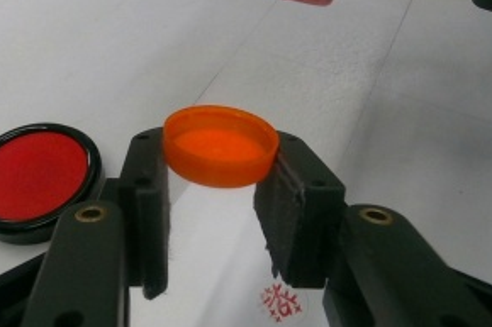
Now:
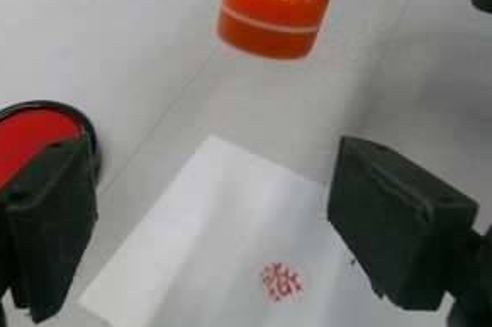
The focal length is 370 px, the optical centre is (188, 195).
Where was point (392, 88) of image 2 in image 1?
[383, 117]
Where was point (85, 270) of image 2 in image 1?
hidden
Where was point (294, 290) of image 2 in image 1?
[294, 311]
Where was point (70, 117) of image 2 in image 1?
[77, 141]
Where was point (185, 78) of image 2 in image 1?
[187, 104]
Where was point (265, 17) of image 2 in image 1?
moved
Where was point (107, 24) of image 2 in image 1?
[111, 50]
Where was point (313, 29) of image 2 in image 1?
moved
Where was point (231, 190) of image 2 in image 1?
[232, 213]
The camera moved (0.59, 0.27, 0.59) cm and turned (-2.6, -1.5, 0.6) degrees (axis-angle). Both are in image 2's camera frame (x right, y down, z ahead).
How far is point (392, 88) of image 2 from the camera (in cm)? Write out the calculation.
In image 1: (383, 117)
Lens distortion: small
With the camera's turn undone = (383, 117) rotated by (2.6, 1.5, -0.6) degrees = (397, 96)
Shift in y = 96 - 88 = 8 px, too small to triangulate
Depth by eye ≈ 20.6 cm
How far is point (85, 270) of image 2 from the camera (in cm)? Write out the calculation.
In image 1: hidden, so can't triangulate
Depth by eye ≈ 15.9 cm
